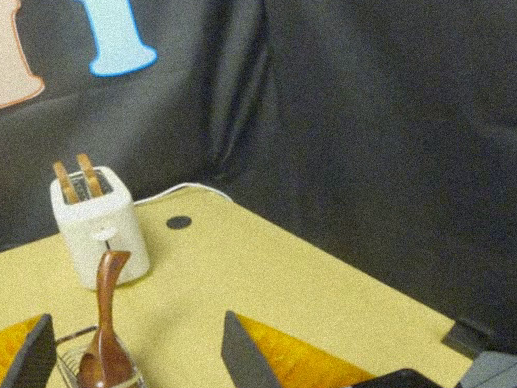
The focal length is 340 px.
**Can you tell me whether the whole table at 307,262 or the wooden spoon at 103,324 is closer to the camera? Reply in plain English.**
Comparing the whole table at 307,262 and the wooden spoon at 103,324, the smaller distance from the camera belongs to the wooden spoon.

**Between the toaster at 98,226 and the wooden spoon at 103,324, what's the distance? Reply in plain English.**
The distance of the toaster at 98,226 from the wooden spoon at 103,324 is about 7.8 in.

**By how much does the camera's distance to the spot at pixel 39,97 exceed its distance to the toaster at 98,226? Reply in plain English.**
The depth of the spot at pixel 39,97 exceeds that of the toaster at 98,226 by 6.7 in.

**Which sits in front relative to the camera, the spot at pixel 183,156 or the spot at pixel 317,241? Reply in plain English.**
For the spot at pixel 183,156 versus the spot at pixel 317,241, closer to the camera is the spot at pixel 183,156.

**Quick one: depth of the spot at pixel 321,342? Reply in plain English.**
The photo places the spot at pixel 321,342 at a depth of 16.0 in.

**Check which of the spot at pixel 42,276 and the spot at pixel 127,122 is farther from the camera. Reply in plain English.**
Of the spot at pixel 42,276 and the spot at pixel 127,122, the more distant from the viewpoint is the spot at pixel 127,122.

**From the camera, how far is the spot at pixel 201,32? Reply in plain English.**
The camera depth at the spot at pixel 201,32 is 29.9 in.

